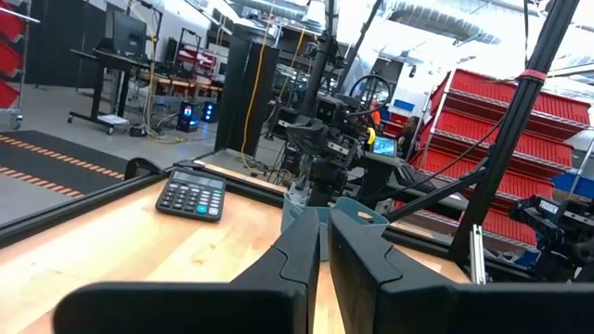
Estimate the camera's range to the surface at column 25, row 54. Report lengths in centimetres.
I'd say 291.4 cm.
Range to the surface at column 451, row 87? Report lengths in centimetres.
Close to 212.2 cm.
Say whether the surface at column 181, row 291 sits closer to the lens than the surface at column 302, row 143 does.
yes
How far back from the surface at column 373, row 223 is the surface at column 499, row 216 along the optical axis? Report lengths in centimetres.
by 167.5 cm
How far off is the surface at column 382, row 260 from whoever took this picture? Report lengths in centimetres.
Around 6.7 cm.
How far is it from the surface at column 302, row 143 over to the surface at column 25, row 54? Report lengths in centimetres.
approx 374.0 cm
